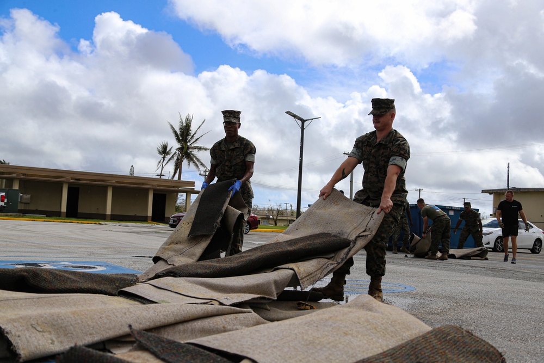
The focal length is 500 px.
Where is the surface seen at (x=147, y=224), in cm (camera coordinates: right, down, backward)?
(-767, 265, -3056)

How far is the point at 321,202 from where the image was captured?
15.4 ft

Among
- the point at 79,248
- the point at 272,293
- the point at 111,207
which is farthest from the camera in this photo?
the point at 111,207

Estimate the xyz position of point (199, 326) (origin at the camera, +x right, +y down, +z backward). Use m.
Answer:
(-0.35, 0.71, -2.41)

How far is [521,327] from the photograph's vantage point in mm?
3576

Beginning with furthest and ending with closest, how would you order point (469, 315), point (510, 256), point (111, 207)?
point (111, 207) → point (510, 256) → point (469, 315)

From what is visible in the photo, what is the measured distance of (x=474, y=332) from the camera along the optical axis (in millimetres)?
3217

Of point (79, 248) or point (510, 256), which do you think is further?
point (510, 256)

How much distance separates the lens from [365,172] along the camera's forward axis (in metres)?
4.70

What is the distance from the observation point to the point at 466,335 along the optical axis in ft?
7.43

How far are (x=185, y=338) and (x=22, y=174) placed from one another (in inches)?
1425

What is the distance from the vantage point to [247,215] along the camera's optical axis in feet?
18.0

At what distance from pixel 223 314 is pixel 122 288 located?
2.80ft

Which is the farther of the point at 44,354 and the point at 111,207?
the point at 111,207

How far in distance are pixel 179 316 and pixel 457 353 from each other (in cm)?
126

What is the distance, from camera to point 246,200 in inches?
228

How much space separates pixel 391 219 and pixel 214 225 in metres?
1.74

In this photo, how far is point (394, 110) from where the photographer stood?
4547 mm

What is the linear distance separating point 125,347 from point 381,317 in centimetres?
118

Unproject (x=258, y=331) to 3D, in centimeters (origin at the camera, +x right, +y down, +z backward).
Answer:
(-6, 65, -214)

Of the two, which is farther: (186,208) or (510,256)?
(186,208)

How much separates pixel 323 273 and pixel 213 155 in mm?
2866

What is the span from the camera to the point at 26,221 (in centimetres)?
2214
